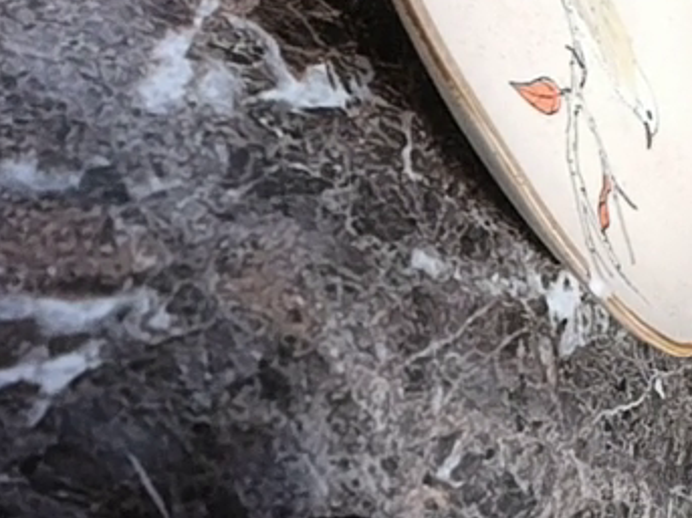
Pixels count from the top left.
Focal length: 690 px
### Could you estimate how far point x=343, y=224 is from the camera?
0.13 metres

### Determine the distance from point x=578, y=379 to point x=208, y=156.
0.12 metres

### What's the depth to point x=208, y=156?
0.11 metres

